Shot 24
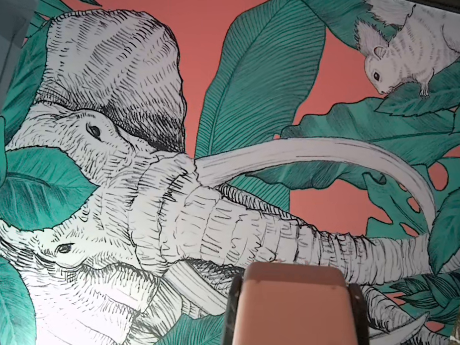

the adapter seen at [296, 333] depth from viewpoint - 0.100 meters
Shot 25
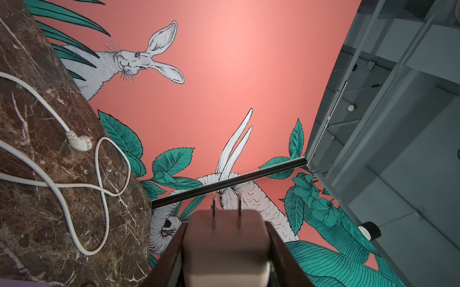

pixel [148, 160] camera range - 0.711 meters
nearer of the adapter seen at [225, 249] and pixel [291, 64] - the adapter seen at [225, 249]
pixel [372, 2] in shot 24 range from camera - 0.649 meters
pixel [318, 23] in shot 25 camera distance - 0.558 meters
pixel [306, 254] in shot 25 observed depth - 0.697 meters
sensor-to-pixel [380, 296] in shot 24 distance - 0.546 meters
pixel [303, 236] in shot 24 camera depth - 0.592 meters
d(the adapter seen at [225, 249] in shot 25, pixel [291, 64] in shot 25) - 0.690 meters
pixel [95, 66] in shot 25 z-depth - 0.445 meters
